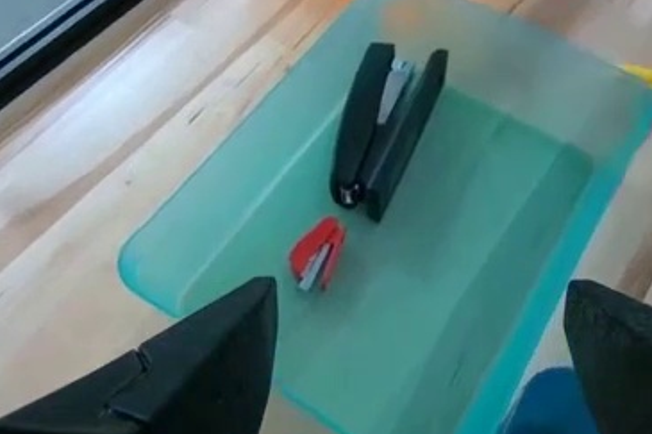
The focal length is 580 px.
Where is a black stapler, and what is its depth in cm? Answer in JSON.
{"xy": [386, 111], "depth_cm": 36.7}
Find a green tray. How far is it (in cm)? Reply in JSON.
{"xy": [406, 347], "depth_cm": 32.2}
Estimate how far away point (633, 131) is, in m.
0.332
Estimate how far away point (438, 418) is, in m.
0.305
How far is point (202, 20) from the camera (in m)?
0.432
